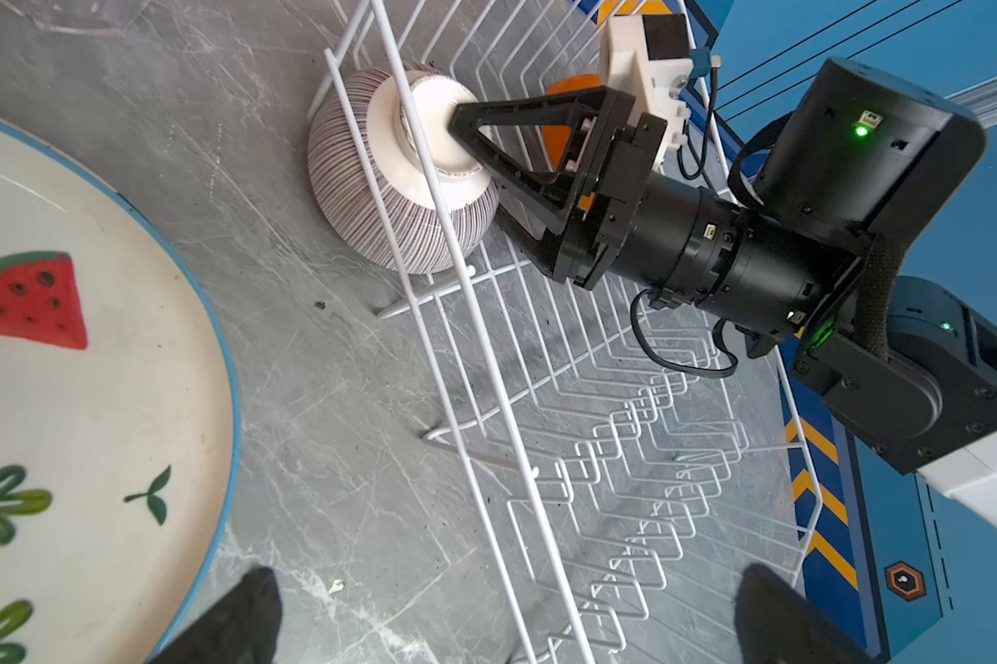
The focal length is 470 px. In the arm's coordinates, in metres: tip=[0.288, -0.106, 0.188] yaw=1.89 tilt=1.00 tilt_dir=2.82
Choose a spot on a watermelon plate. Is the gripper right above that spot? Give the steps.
Watermelon plate: at (40, 386)
Spot straight below the gripper: (244, 526)
Error right in the image: about -0.078 m
Error up in the image: about 0.049 m
Image right, in the arm's axes = (cos(yaw), sin(yaw)) = (cos(1.89), sin(1.89)) = (-0.314, 0.949)
Image up, in the arm's axes = (-sin(yaw), cos(yaw)) = (-0.949, -0.314)
Move = error right * image right + error up * image up = -0.078 * (-0.314, 0.949) + 0.049 * (-0.949, -0.314) = (-0.022, -0.089) m
Target = tip + move = (0.288, -0.106) + (-0.022, -0.089) = (0.266, -0.195) m
Distance to move = sqrt((-0.022)^2 + (-0.089)^2) = 0.092 m
Lined up (within 0.02 m)? 0.092 >= 0.02, so no
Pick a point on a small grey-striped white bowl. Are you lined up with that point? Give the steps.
Small grey-striped white bowl: at (367, 204)
Spot straight below the gripper: (244, 526)
Error right in the image: about 0.027 m
Error up in the image: about 0.148 m
Image right, in the arm's axes = (cos(yaw), sin(yaw)) = (cos(1.89), sin(1.89)) = (-0.314, 0.949)
Image up, in the arm's axes = (-sin(yaw), cos(yaw)) = (-0.949, -0.314)
Move = error right * image right + error up * image up = 0.027 * (-0.314, 0.949) + 0.148 * (-0.949, -0.314) = (-0.149, -0.021) m
Target = tip + move = (0.288, -0.106) + (-0.149, -0.021) = (0.139, -0.127) m
Distance to move = sqrt((-0.149)^2 + (-0.021)^2) = 0.150 m
Lined up (within 0.02 m)? 0.150 >= 0.02, so no
